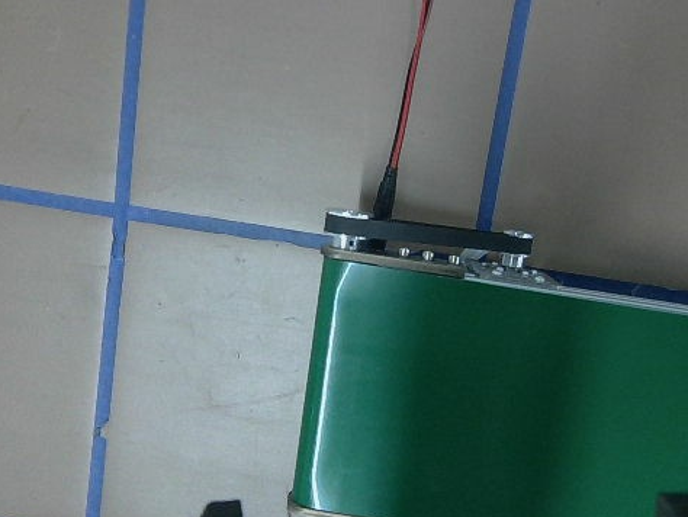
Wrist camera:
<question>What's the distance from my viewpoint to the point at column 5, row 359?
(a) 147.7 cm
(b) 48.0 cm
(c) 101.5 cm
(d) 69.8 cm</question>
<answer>b</answer>
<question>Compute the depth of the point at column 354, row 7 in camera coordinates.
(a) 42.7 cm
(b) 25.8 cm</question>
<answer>a</answer>
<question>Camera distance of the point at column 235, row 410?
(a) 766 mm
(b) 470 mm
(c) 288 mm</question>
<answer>b</answer>
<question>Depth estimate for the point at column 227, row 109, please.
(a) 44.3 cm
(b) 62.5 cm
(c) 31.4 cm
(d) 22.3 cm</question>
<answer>a</answer>
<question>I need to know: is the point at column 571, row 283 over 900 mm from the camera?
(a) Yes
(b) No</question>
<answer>b</answer>
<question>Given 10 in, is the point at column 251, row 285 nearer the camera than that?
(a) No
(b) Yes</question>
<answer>a</answer>
